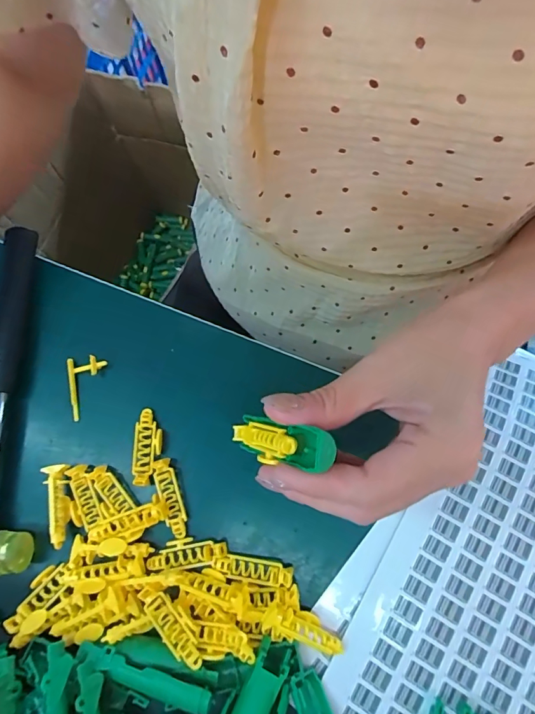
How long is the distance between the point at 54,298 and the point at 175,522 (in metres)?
0.19

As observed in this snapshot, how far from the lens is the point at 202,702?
0.21m

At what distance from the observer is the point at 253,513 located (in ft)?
0.88

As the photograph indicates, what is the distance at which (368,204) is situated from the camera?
23.2 centimetres

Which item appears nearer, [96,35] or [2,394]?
[96,35]

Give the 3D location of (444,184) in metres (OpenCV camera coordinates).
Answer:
(0.087, -0.084, 0.203)

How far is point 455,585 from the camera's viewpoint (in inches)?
9.60

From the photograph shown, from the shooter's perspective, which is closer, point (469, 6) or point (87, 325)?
point (469, 6)

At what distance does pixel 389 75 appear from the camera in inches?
5.86

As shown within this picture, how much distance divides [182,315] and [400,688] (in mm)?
265

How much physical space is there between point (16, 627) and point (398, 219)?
1.070 ft

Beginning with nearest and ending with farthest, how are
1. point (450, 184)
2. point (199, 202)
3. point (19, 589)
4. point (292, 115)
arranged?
1. point (292, 115)
2. point (450, 184)
3. point (19, 589)
4. point (199, 202)

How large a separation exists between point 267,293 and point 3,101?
21.9cm

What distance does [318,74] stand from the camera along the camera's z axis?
0.15 m

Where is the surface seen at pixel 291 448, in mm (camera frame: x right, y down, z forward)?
(11, 40, 180)

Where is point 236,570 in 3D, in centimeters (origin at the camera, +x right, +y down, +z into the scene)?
(-1.9, 12.9, 25.1)

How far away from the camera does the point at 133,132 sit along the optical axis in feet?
2.73

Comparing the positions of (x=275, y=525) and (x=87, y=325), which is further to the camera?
(x=87, y=325)

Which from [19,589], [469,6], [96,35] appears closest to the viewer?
[469,6]

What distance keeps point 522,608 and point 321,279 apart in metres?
0.24

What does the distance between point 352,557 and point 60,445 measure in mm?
206

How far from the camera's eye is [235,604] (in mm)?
230

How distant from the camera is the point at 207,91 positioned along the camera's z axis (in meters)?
0.17
